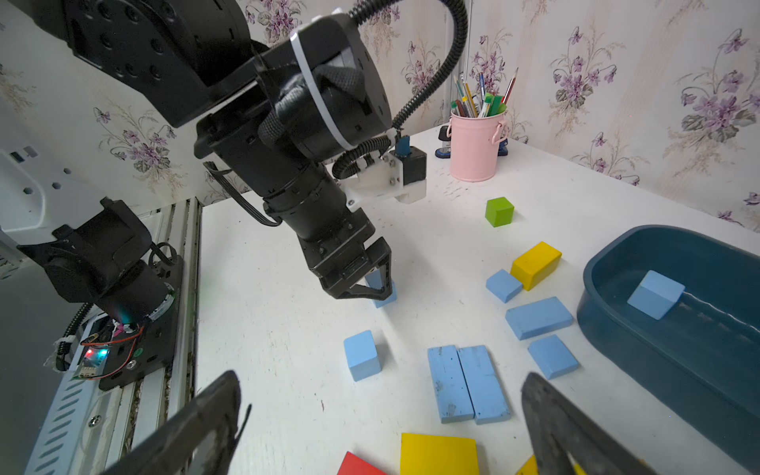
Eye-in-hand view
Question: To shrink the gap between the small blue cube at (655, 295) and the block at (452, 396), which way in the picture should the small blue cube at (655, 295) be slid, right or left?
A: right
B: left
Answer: B

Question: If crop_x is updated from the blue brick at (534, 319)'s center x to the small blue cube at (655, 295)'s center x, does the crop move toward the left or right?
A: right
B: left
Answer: A

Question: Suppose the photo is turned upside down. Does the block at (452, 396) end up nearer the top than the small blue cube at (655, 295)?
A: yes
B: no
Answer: A

